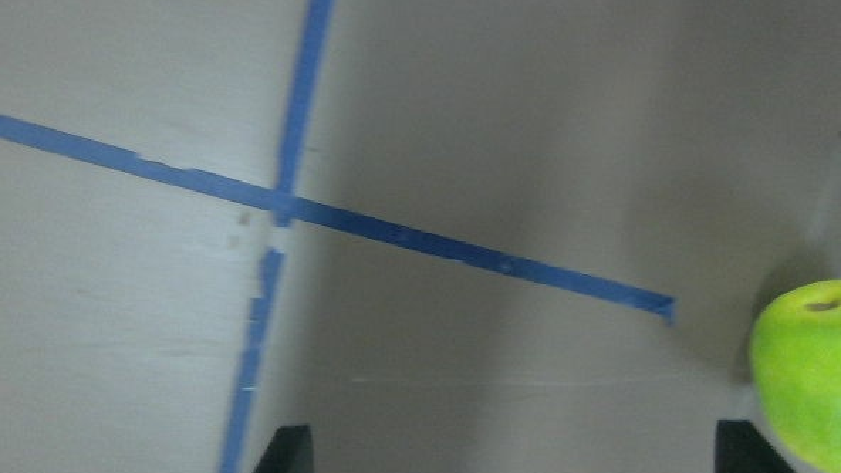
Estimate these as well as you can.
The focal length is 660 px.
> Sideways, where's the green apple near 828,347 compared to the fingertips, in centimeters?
right 13.5 centimeters
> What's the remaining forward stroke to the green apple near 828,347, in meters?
~0.102 meters
